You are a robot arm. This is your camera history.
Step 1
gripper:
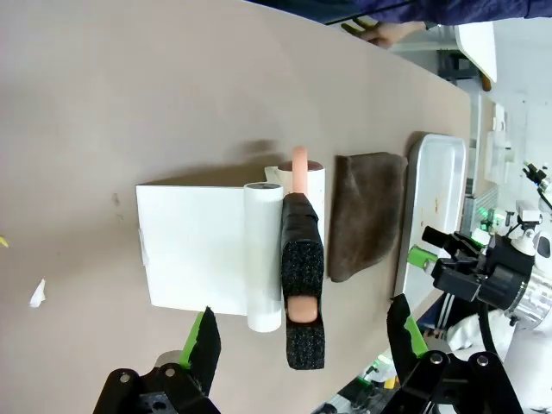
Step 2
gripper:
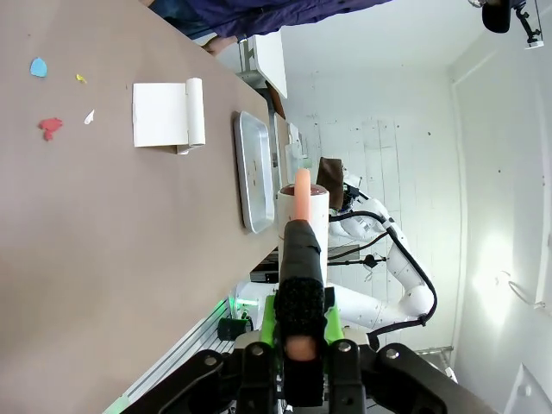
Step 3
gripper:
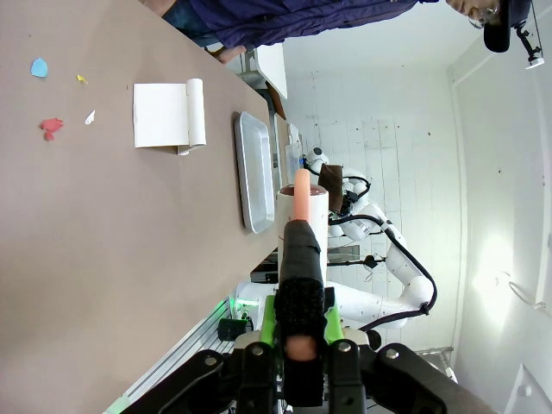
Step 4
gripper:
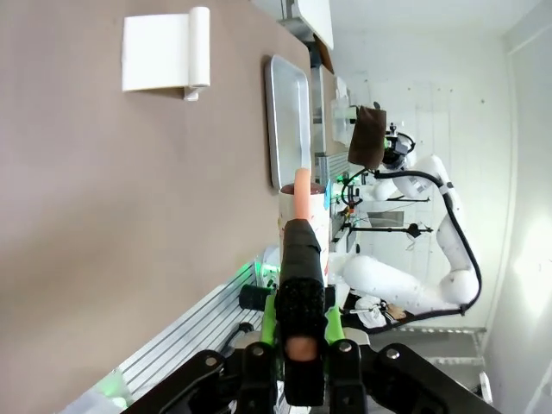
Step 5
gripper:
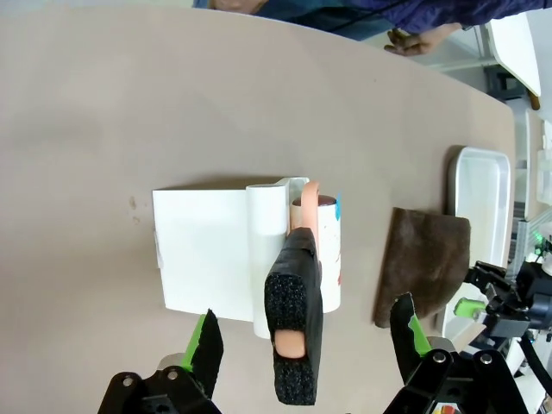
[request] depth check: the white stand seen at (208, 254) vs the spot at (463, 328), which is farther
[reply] The farther one is the spot at (463, 328).
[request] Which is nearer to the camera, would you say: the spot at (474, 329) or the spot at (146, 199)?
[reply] That would be the spot at (146, 199).
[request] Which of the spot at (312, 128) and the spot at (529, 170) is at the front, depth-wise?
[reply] It's the spot at (312, 128).
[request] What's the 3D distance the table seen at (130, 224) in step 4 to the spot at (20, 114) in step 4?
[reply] I'd say 19.5 centimetres.
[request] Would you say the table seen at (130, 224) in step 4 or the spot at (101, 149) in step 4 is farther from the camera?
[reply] Probably the table seen at (130, 224) in step 4.
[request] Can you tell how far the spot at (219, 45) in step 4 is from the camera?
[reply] The spot at (219, 45) in step 4 sits about 52.4 centimetres away.
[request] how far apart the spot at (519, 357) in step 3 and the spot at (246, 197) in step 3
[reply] Close to 269.0 centimetres.
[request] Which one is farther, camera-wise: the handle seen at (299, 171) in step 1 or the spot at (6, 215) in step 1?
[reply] I think the handle seen at (299, 171) in step 1.
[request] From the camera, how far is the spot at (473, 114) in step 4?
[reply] 288.0 centimetres from the camera.
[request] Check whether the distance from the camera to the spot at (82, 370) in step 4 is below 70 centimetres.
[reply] Yes.
